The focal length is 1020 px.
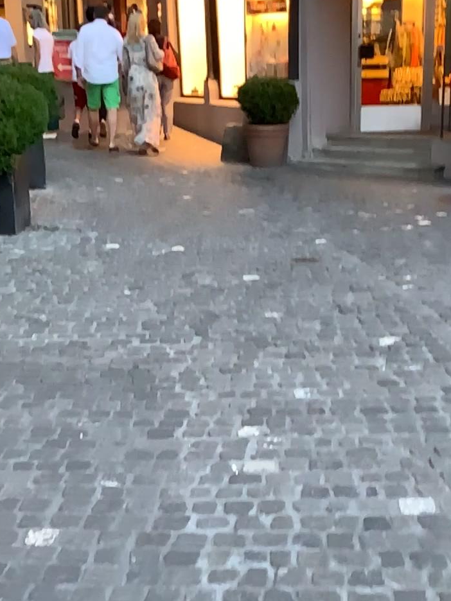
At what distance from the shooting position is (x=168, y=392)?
404 cm

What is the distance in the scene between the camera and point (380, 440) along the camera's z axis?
3500mm

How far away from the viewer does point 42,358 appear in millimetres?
4505

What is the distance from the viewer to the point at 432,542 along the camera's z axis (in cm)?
274

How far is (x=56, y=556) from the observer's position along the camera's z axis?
270cm

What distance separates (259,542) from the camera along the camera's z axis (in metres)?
2.78

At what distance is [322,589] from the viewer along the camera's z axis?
2502 mm

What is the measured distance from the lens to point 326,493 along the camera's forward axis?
3076 millimetres
